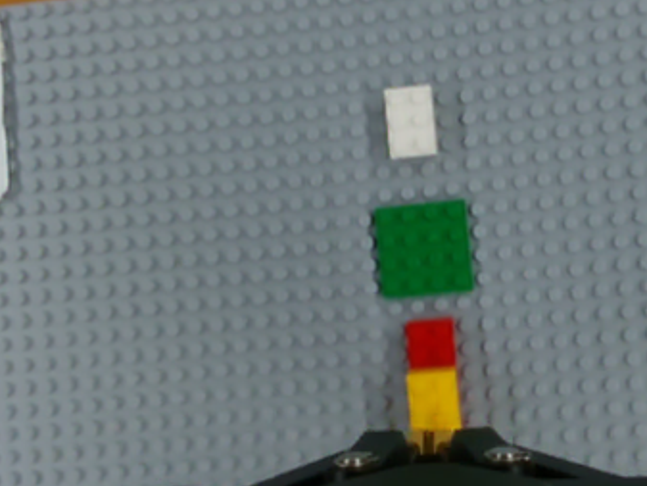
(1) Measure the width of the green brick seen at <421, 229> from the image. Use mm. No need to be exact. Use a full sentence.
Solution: Width-wise, the green brick seen at <421, 229> comes in at 32 millimeters.
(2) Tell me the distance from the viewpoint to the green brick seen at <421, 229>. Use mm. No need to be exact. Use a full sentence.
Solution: From the viewpoint of this photo, the green brick seen at <421, 229> is 297 millimeters away.
